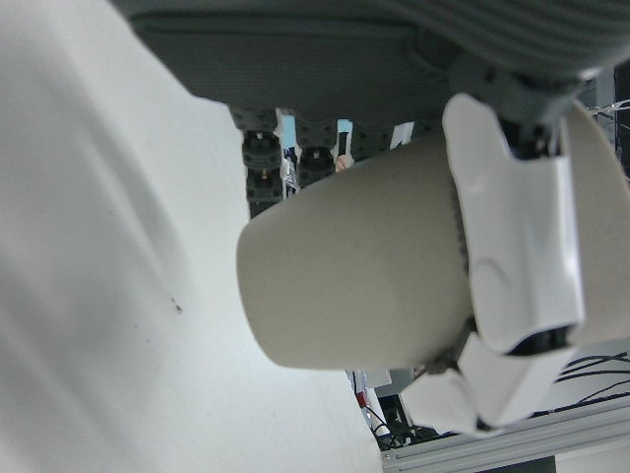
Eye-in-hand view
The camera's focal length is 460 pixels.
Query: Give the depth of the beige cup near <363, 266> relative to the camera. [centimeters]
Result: 10.6
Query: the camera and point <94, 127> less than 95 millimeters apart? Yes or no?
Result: no
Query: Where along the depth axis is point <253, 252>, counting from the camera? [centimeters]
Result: 12.2
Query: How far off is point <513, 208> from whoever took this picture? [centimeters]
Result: 7.5
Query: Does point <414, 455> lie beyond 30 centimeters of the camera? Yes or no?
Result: yes
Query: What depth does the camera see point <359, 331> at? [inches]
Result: 4.3
